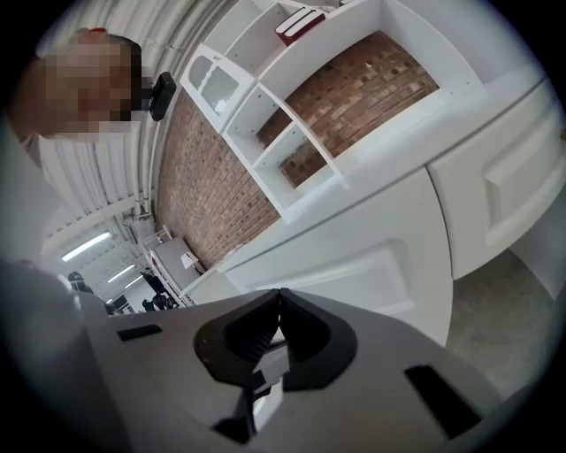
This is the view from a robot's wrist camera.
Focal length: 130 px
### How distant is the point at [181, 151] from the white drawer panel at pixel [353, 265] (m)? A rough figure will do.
1.82 metres

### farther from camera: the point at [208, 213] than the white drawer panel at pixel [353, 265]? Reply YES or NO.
YES

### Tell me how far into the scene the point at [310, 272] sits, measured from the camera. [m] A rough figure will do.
0.17 metres

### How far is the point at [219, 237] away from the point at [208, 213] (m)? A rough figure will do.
0.30 metres

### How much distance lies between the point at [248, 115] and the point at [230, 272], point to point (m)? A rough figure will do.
0.67 metres

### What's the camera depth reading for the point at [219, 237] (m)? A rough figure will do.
1.45 metres

